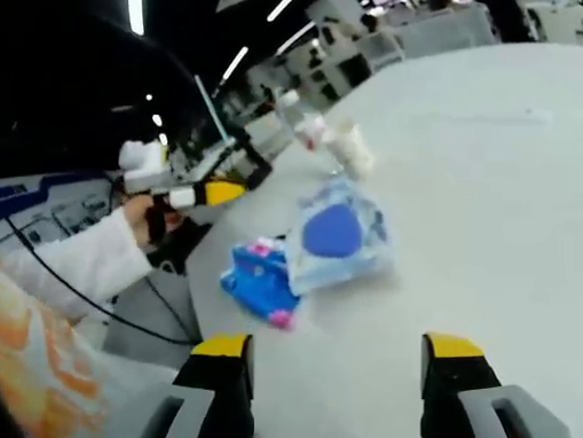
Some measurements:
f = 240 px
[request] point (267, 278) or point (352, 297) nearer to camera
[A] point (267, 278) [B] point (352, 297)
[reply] B
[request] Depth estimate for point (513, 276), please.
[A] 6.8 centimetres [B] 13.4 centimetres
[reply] B
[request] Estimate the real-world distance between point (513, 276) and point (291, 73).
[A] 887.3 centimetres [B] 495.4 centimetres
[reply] B
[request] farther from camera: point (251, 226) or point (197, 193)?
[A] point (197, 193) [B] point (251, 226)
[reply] B
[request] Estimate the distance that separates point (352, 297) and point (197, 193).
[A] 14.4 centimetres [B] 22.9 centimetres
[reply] B
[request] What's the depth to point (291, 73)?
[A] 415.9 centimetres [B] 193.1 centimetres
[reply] A
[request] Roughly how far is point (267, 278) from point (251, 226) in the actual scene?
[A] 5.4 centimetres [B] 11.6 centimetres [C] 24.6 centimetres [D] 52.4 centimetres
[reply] C
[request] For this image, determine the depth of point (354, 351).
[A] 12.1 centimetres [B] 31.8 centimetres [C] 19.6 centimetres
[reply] C
